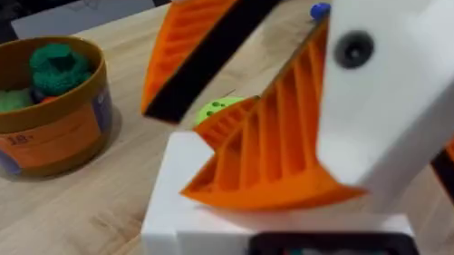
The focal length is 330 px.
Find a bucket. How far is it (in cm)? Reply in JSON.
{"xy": [43, 138], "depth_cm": 30.4}
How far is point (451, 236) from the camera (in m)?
0.315
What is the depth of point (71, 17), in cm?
138.0
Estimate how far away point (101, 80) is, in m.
0.336
